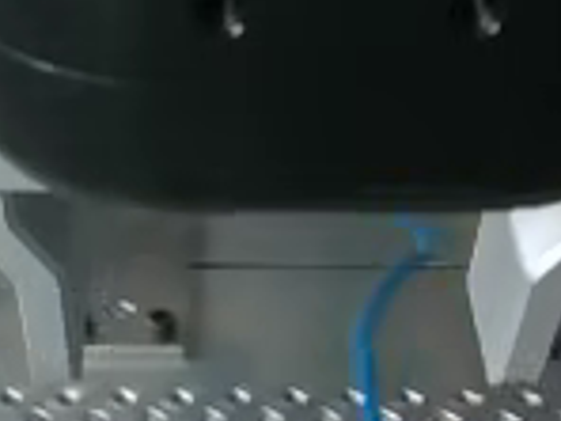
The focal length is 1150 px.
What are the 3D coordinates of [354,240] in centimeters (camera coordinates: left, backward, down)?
(-3.0, -46.7, 1.2)

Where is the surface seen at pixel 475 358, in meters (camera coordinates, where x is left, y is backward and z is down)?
(-0.070, -0.417, 0.053)

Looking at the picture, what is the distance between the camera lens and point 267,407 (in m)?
0.395

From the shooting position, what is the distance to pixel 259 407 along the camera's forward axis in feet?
1.294

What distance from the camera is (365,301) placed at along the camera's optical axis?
17.27 inches

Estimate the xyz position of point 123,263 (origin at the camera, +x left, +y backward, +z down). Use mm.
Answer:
(61, -446, 21)

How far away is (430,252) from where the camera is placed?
0.462m

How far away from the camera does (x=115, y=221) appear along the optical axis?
0.465 m

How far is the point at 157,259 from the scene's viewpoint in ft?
1.471

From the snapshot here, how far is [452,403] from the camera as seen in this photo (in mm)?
399

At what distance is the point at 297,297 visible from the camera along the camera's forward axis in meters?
0.439

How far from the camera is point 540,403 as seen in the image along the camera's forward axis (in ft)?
1.316
